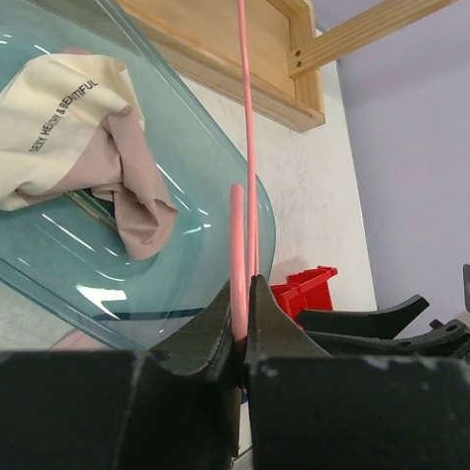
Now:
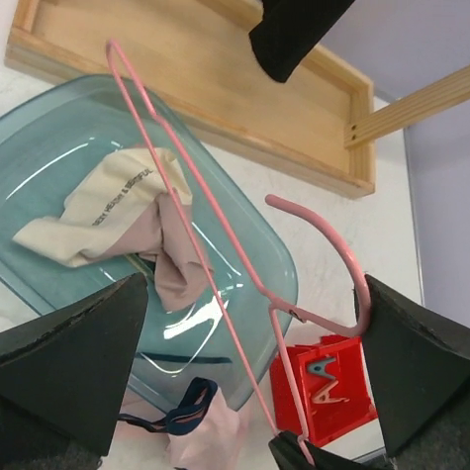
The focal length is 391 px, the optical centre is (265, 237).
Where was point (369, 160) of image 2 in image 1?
[317, 88]
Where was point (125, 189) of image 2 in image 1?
[60, 109]
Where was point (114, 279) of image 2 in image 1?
[62, 227]
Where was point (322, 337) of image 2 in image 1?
[289, 277]
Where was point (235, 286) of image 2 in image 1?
[203, 227]
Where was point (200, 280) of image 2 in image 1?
[166, 222]
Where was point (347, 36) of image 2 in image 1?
out of view
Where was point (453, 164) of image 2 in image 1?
[387, 97]
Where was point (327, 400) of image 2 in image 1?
hidden
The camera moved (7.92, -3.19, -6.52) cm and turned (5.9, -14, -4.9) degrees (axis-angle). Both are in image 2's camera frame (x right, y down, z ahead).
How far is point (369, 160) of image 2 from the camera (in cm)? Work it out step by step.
Same point in image 1: (317, 88)
Lens distortion: small
Corrected for the turn = (317, 88) rotated by (-5.9, 14, 4.9) degrees = (428, 133)
Shift in x = 428 - 369 = 59 px
Pixels from centre = 428 - 265 = 163 px
Depth = (focal length * move right - pixels from centre * move ahead) / shift = (391 * 7.92 - 163 * (-6.52)) / 59 = (3096.72 - (-1062.76)) / 59 = 4159.48 / 59 = 70.5 cm
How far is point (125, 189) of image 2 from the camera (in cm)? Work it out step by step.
Same point in image 1: (60, 109)
Lens distortion: small
Corrected for the turn = (60, 109) rotated by (-5.9, 14, 4.9) degrees = (182, 150)
Shift in x = 182 - 125 = 57 px
Pixels from centre = 182 - 265 = -83 px
Depth = (focal length * move right - pixels from centre * move ahead) / shift = (391 * 7.92 - (-83) * (-6.52)) / 57 = (3096.72 - 541.16) / 57 = 2555.56 / 57 = 44.8 cm
